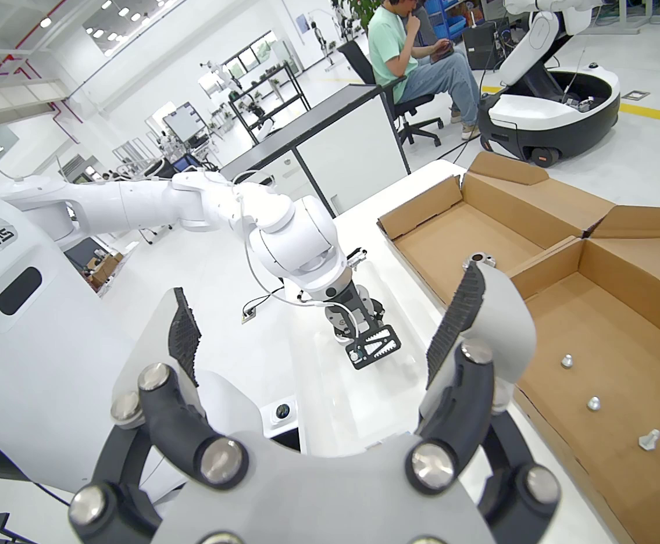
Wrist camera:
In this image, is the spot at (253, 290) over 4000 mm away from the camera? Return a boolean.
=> False
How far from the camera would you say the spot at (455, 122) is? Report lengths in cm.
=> 237.8 cm, roughly.
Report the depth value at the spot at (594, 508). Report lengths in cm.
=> Around 24.9 cm.
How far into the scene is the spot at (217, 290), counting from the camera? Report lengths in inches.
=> 96.5 in, roughly.
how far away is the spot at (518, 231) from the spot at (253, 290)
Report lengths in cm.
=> Looks like 188.3 cm.
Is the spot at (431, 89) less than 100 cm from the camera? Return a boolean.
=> False
